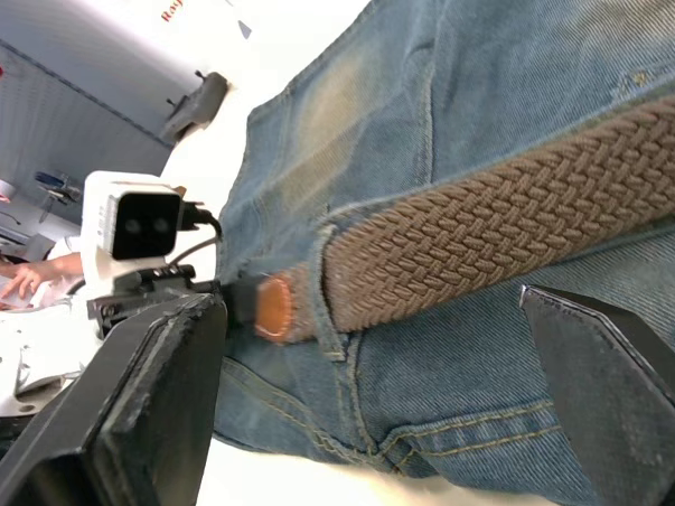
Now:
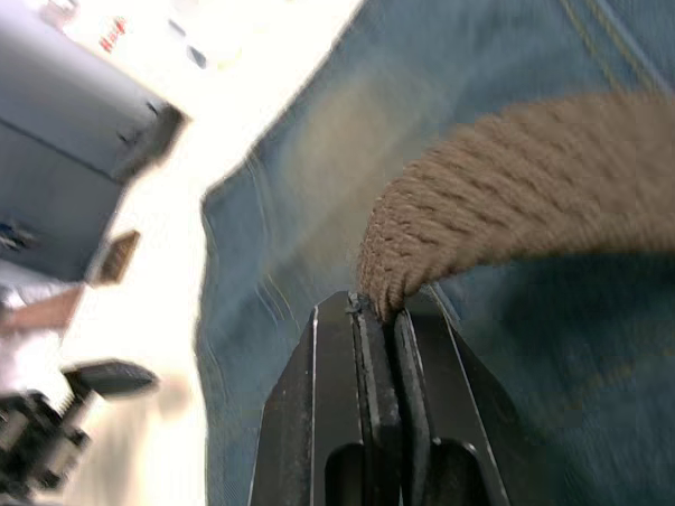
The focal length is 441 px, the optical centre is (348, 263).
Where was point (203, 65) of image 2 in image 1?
[247, 36]
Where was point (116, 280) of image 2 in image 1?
hidden
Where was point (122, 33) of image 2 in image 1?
[180, 5]
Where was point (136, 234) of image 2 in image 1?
[181, 189]
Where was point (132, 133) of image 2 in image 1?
[180, 97]
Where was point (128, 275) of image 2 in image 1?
hidden
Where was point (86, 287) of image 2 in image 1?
hidden
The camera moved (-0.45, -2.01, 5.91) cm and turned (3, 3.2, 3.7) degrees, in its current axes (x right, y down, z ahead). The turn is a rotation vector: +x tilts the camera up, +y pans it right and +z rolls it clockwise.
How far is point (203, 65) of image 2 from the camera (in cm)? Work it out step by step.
In image 1: (247, 36)
Lens distortion: small
With the camera's turn undone = (247, 36) rotated by (-3, -3.2, -3.7) degrees = (210, 69)
Shift in x = 210 - 203 = 7 px, too small to triangulate
Estimated depth ≈ 60.6 cm
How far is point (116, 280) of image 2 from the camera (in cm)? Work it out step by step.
In image 1: hidden, so can't triangulate
Estimated depth ≈ 57.6 cm
